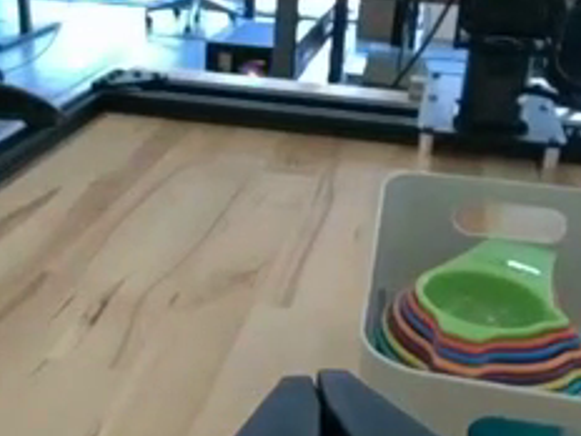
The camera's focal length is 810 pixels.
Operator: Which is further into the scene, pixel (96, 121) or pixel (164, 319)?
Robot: pixel (96, 121)
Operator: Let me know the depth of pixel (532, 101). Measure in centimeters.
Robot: around 78.3 cm
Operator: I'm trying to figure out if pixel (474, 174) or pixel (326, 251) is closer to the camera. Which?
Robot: pixel (326, 251)
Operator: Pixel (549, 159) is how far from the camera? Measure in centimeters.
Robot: around 74.5 cm
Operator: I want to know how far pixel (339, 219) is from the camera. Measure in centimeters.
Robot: around 62.4 cm
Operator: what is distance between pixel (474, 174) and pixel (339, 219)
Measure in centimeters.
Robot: around 16.5 cm
